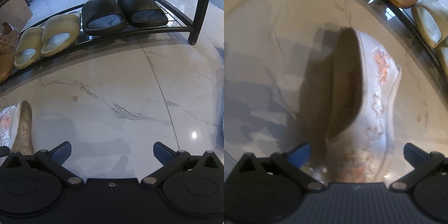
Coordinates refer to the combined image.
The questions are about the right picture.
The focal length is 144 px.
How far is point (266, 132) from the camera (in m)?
0.16
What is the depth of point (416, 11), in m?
0.22
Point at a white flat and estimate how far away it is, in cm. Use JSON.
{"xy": [375, 98], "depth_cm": 15.5}
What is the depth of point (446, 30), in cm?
23.9
